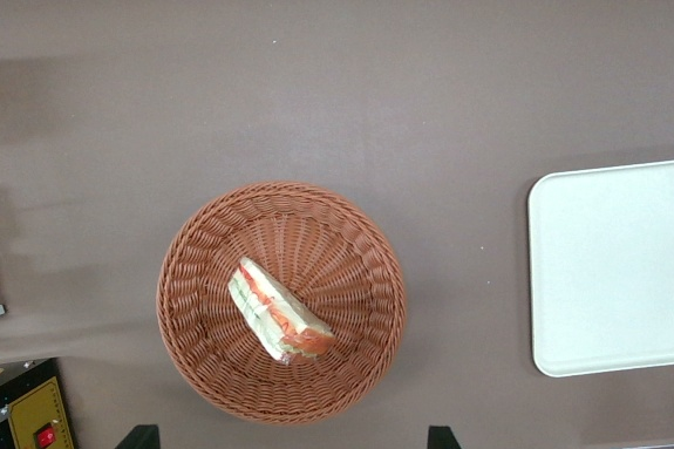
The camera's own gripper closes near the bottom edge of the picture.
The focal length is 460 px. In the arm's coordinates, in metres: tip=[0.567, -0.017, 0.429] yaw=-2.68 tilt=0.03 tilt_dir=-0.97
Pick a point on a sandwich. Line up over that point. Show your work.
Sandwich: pixel (278, 311)
Spot straight below the gripper: (321, 283)
Error right in the image ≈ -0.044 m
Error up in the image ≈ -0.017 m
Image right, in the arm's axes = (cos(yaw), sin(yaw)) = (cos(-2.68), sin(-2.68)) = (-0.895, -0.445)
Image up, in the arm's axes = (-sin(yaw), cos(yaw)) = (0.445, -0.895)
Move = error right × image right + error up × image up = -0.044 × (-0.895, -0.445) + (-0.017) × (0.445, -0.895) = (0.032, 0.035) m
Goal = tip + move = (0.567, -0.017) + (0.032, 0.035) = (0.599, 0.018) m
Length of the move = √(0.032² + 0.035²) = 0.047 m
Lined up before moving (within 0.02 m)? 0.047 ≥ 0.02, so no
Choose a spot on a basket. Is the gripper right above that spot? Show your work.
Basket: pixel (192, 352)
Spot straight below the gripper: (321, 283)
Error right in the image ≈ -0.159 m
Error up in the image ≈ -0.080 m
Image right, in the arm's axes = (cos(yaw), sin(yaw)) = (cos(-2.68), sin(-2.68)) = (-0.895, -0.445)
Image up, in the arm's axes = (-sin(yaw), cos(yaw)) = (0.445, -0.895)
Move = error right × image right + error up × image up = -0.159 × (-0.895, -0.445) + (-0.080) × (0.445, -0.895) = (0.107, 0.142) m
Goal = tip + move = (0.567, -0.017) + (0.107, 0.142) = (0.674, 0.125) m
Length of the move = √(0.107² + 0.142²) = 0.178 m
Lined up (within 0.02 m)? 0.178 ≥ 0.02, so no
